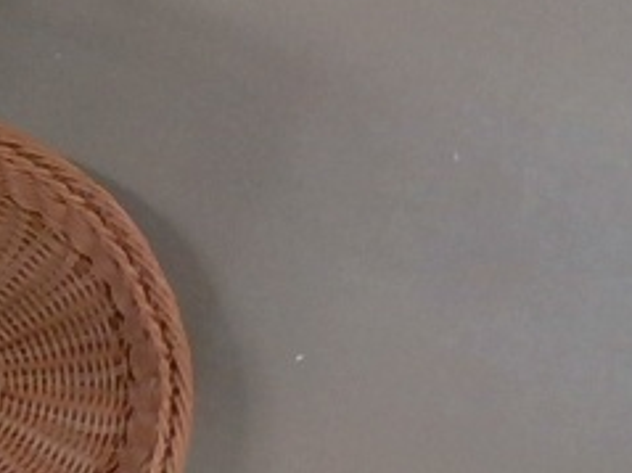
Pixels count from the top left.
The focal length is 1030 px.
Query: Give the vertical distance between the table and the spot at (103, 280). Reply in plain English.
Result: Relative to the table, the height of the spot at (103, 280) is 2.1 centimeters.
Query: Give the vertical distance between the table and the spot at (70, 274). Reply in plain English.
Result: The spot at (70, 274) is 1.9 centimeters above the table.
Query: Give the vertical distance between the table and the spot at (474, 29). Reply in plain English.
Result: Relative to the table, the height of the spot at (474, 29) is 0.0 centimeters.
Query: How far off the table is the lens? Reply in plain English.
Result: The lens's height over the table is 57.2 centimeters.
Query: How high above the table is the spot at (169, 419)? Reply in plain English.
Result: The spot at (169, 419) is 5.9 centimeters above the table.
